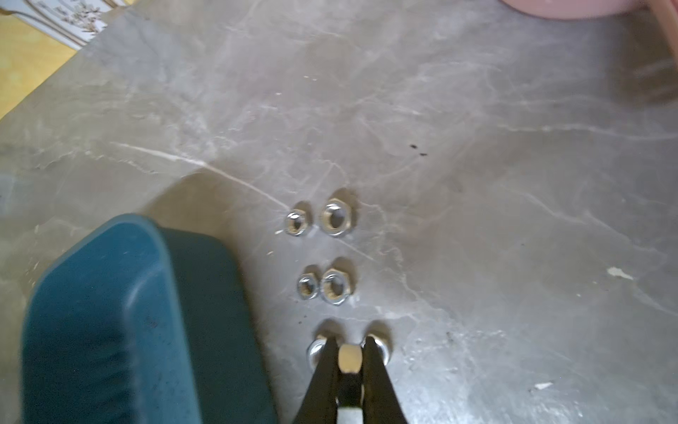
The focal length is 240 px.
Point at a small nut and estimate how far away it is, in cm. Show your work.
Pixel: (335, 283)
Opposite edges: (320, 281), (351, 293)
Size in the image = √((351 - 320)² + (293 - 281)²) = 33 px
Physical size ≈ 2.2 cm
Distance from the camera = focal length · physical size / size in the image = 240 · 2.2 / 33 = 16.0 cm
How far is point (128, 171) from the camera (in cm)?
26.9
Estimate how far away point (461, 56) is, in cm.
16.6
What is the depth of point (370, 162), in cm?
17.7
